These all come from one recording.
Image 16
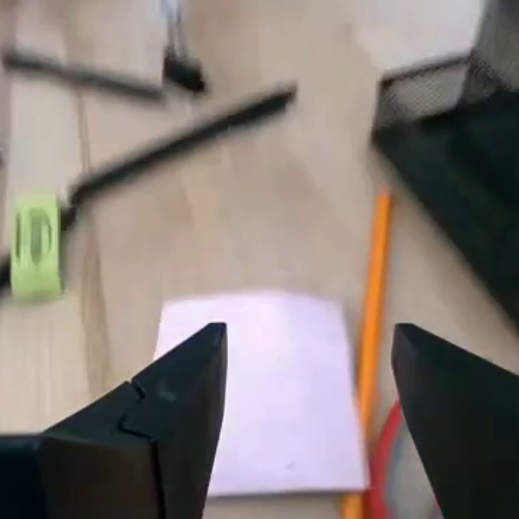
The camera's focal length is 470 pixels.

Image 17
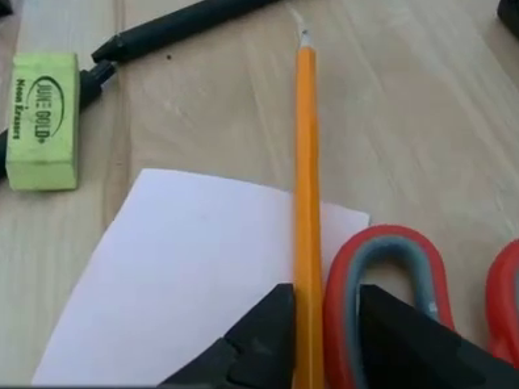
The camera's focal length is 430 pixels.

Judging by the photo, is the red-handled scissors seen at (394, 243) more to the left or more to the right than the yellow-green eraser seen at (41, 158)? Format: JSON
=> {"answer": "right"}
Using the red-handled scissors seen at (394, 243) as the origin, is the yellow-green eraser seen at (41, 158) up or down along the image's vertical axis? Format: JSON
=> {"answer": "up"}
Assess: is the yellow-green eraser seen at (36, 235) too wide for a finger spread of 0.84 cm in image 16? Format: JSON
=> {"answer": true}
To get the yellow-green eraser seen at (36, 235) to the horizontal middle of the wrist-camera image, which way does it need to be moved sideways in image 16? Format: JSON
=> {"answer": "right"}
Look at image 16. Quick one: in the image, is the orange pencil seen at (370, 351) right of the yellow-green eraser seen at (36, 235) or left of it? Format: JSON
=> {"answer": "right"}
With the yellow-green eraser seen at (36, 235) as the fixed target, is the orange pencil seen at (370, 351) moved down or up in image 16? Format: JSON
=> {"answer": "up"}
